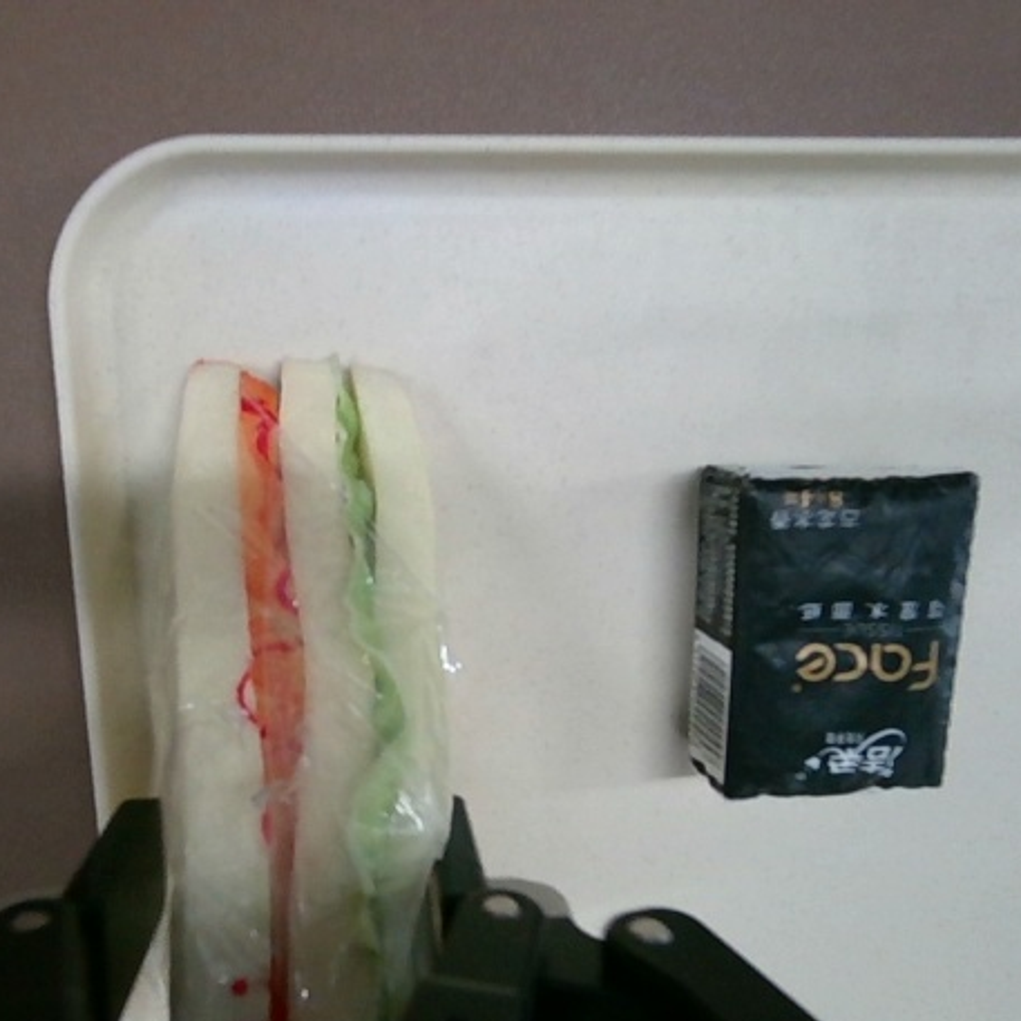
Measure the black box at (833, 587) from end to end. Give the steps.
Physical size ≈ 7.2 cm
Opposite edges: (825, 793), (838, 476)
Size in pixels = √((838 - 825)² + (793 - 476)²) = 317 px
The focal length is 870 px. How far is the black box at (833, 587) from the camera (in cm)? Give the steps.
Distance = focal length · physical size / size in pixels = 870 · 7.2 / 317 = 19.8 cm
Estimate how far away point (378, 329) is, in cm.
19.8
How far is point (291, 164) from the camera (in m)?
0.191
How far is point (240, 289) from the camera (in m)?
0.194
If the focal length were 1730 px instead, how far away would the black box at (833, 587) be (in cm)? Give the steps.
Distance = focal length · physical size / size in pixels = 1730 · 7.2 / 317 = 39.3 cm
